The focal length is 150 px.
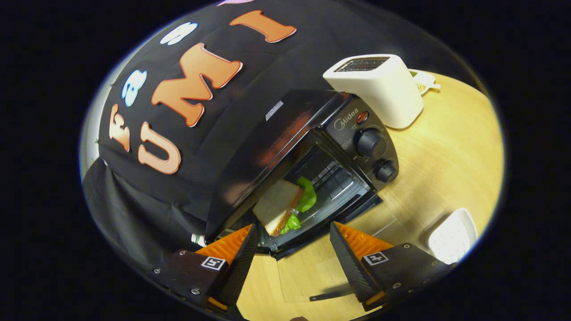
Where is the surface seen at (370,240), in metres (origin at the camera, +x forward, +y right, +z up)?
(0.088, 0.063, -0.067)

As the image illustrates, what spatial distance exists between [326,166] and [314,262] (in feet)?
0.72

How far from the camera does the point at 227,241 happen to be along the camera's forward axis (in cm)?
9.9

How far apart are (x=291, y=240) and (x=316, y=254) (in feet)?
0.20

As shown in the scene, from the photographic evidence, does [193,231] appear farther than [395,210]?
Yes

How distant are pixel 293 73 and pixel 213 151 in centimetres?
52.5

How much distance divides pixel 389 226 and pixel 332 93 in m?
0.23

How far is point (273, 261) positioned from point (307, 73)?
0.73 m

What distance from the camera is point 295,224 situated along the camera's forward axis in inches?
7.89

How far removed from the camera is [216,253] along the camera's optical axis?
0.08 m

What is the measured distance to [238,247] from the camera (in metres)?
0.09

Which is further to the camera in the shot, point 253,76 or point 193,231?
point 193,231

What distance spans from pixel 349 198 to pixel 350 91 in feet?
0.80

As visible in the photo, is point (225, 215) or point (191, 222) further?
point (191, 222)

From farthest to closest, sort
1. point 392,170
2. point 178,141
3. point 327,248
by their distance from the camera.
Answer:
point 178,141
point 327,248
point 392,170

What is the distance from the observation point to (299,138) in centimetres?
12.4

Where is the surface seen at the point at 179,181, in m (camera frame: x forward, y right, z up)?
(0.675, -0.645, -0.103)

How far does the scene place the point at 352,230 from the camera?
0.11 m

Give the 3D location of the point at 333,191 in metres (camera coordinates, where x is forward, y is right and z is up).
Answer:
(0.247, 0.077, -0.050)

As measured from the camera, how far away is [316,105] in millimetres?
133

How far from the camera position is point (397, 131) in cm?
24.0

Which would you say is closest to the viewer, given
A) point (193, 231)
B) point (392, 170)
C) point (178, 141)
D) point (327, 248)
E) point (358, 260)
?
point (358, 260)

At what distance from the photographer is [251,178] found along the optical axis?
15.8 cm
